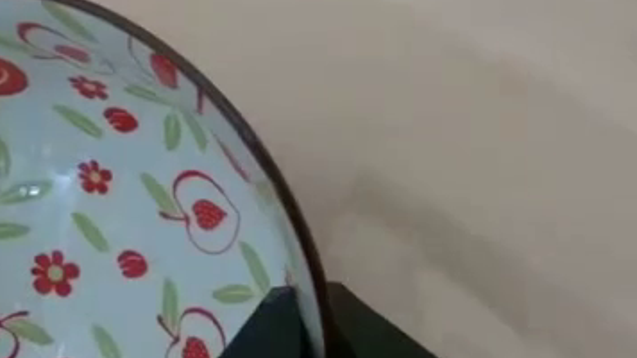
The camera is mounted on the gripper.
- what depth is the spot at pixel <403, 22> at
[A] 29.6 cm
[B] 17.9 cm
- [B]
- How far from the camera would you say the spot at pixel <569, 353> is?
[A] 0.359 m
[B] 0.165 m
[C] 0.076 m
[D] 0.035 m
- [B]
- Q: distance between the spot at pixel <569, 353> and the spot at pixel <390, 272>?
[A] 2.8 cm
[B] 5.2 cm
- [B]
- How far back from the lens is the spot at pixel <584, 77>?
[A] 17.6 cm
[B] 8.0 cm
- [A]
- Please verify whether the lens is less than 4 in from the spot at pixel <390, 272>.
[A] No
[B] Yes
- [A]
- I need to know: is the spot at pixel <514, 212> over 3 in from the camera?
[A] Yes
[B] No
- [A]
